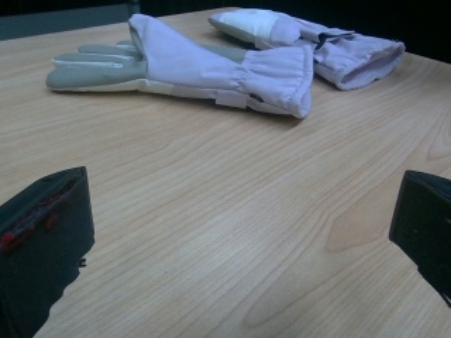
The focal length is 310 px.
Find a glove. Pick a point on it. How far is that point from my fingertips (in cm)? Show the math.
Where the fingertips would meet: pixel (239, 189), depth ≈ 11.4 cm
Glove: pixel (357, 59), depth ≈ 30.8 cm
Ahead = object depth − fingertip depth = 30.8 − 11.4 = 19.4 cm
Right of the fingertips ≈ 13.6 cm
Down from the fingertips ≈ -11.8 cm
Distance = √(ahead² + right² + down²) = √(19.4² + 13.6² + (-11.8)²) = 26.5 cm
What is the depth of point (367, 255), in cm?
15.4
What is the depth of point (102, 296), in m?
0.132
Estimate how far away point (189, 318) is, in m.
0.126
